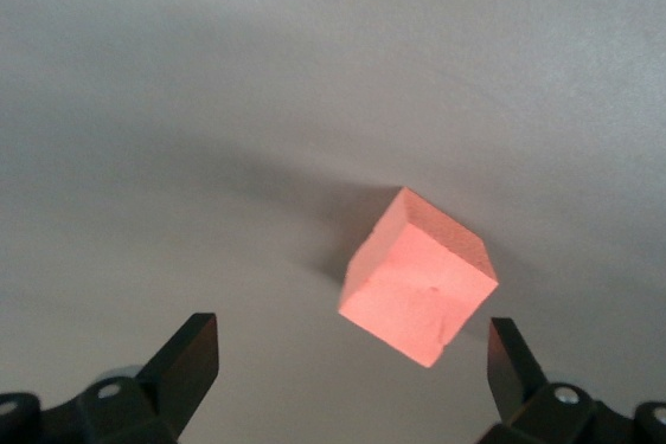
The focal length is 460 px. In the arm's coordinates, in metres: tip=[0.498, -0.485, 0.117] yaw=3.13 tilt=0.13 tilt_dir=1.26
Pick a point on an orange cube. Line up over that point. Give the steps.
Orange cube: at (417, 277)
Going straight down, the gripper lands at: (369, 255)
Gap right in the image ≈ 0.025 m
Gap up in the image ≈ -0.006 m
Image right, in the arm's axes = (cos(yaw), sin(yaw)) = (cos(3.13), sin(3.13)) = (-1.000, 0.012)
Image up, in the arm's axes = (-sin(yaw), cos(yaw)) = (-0.012, -1.000)
Move = gap right × image right + gap up × image up = 0.025 × (-1.000, 0.012) + (-0.006) × (-0.012, -1.000) = (-0.025, 0.006) m
New position = tip + move = (0.498, -0.485) + (-0.025, 0.006) = (0.473, -0.479) m
Length of the move = √((-0.025)² + 0.006²) = 0.026 m
Lined up already (within 0.02 m)? 0.026 ≥ 0.02, so no
